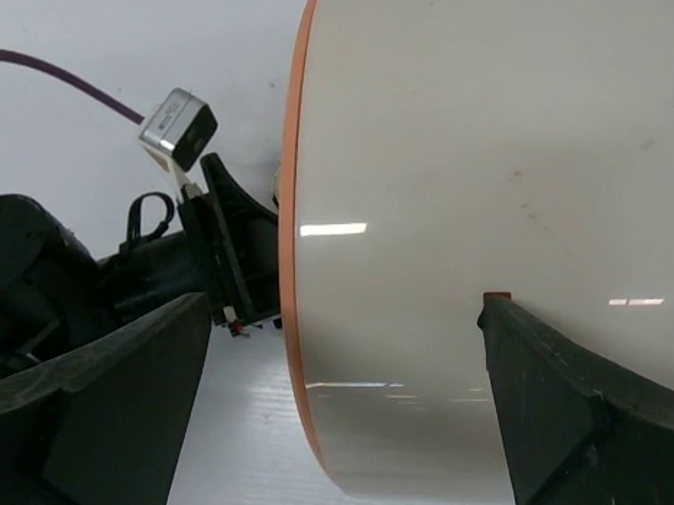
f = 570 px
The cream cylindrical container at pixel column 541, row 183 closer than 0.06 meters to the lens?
No
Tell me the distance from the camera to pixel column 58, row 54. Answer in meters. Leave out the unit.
0.584
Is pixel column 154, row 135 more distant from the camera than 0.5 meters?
No
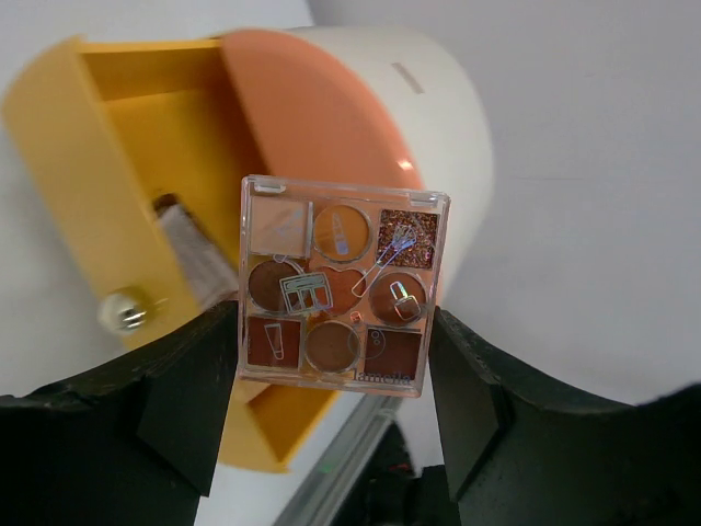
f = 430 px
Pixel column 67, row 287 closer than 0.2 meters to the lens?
No
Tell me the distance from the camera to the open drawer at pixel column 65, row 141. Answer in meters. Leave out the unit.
0.182
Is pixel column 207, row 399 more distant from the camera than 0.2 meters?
No
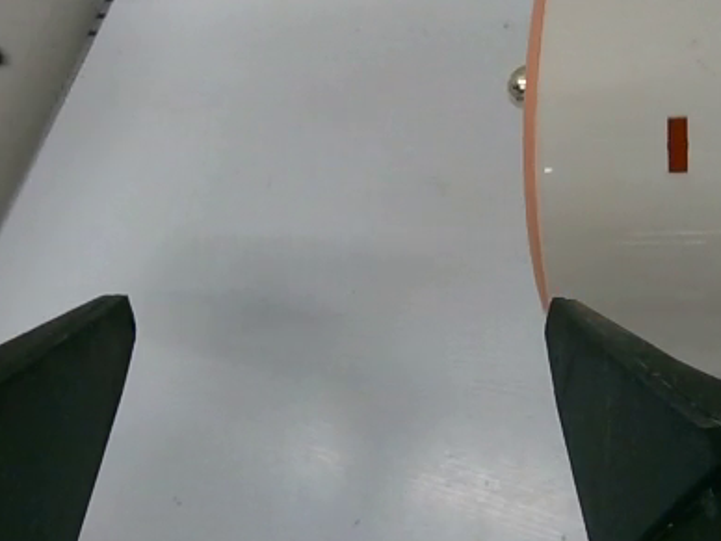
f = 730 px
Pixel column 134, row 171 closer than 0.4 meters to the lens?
No
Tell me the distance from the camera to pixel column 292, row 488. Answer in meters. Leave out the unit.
0.568
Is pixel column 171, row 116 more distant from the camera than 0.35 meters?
Yes
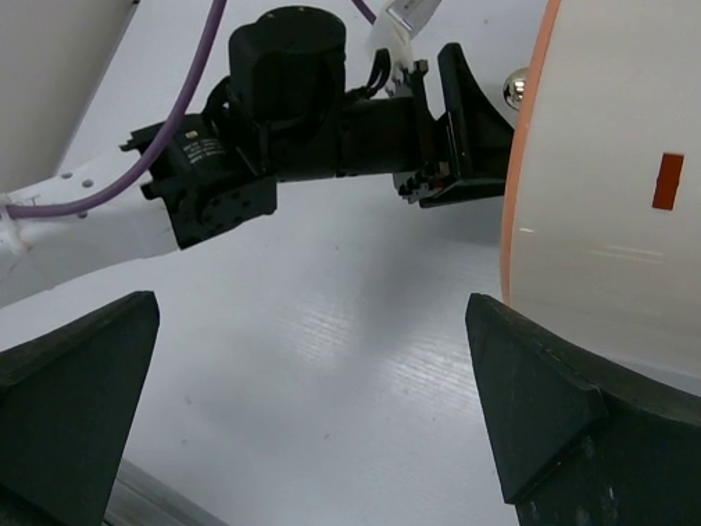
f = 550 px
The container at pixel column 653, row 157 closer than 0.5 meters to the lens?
Yes
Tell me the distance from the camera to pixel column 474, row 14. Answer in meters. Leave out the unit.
0.568
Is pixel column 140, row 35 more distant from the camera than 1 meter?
No
